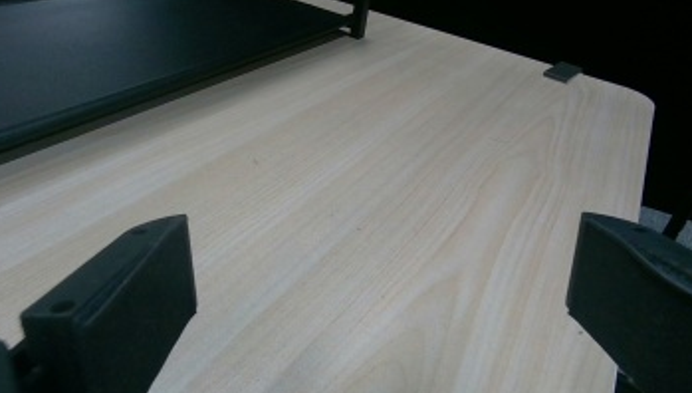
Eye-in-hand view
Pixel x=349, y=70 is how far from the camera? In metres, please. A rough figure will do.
0.34 m

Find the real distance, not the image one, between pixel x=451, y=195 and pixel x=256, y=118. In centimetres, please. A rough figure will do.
12 cm

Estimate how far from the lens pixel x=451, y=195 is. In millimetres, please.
218 mm

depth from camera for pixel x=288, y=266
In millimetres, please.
164 mm

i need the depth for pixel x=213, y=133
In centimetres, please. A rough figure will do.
24 cm

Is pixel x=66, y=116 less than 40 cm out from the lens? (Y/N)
Y

